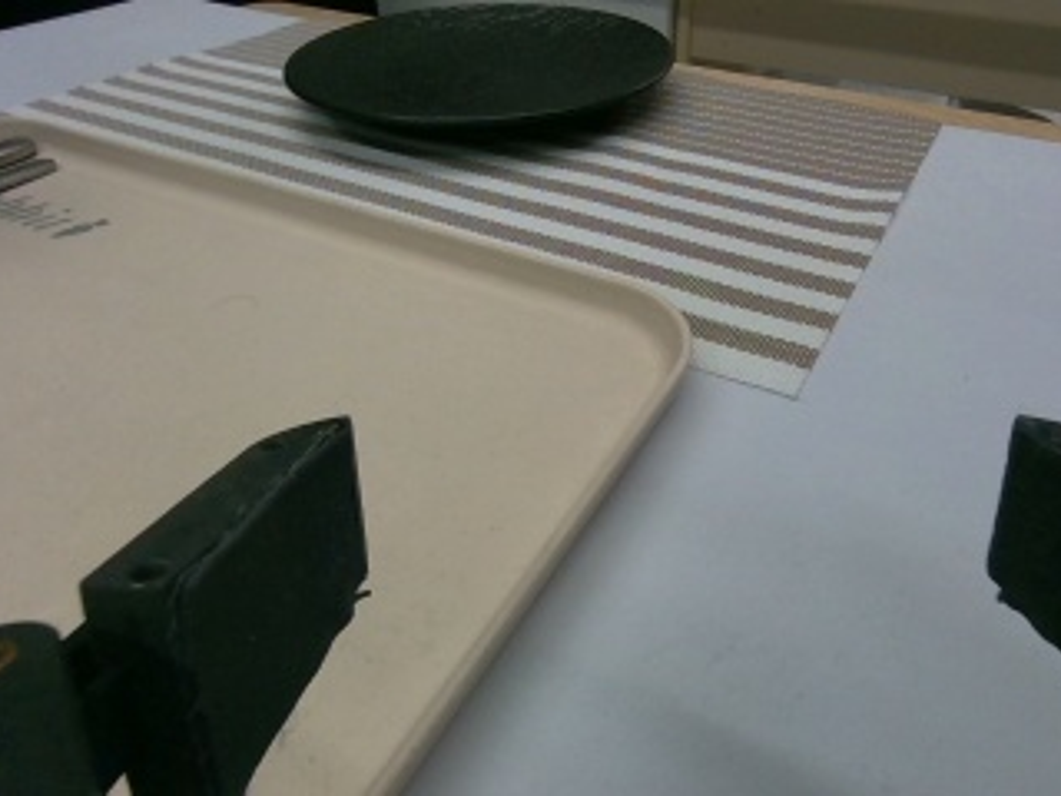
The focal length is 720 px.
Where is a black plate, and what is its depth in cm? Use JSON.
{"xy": [459, 67], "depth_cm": 41.1}
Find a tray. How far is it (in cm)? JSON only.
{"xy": [170, 306], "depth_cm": 24.3}
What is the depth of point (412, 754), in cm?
12.6
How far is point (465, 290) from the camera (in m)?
0.250
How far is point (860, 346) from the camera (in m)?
0.232
